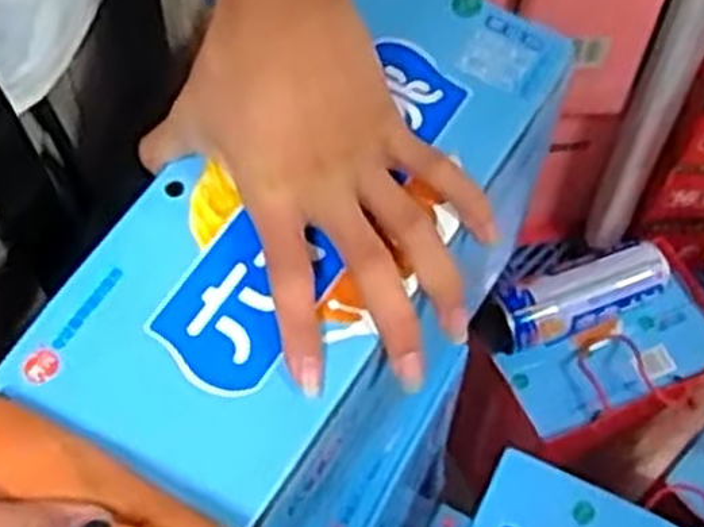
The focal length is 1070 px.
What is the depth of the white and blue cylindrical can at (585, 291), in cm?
103.7
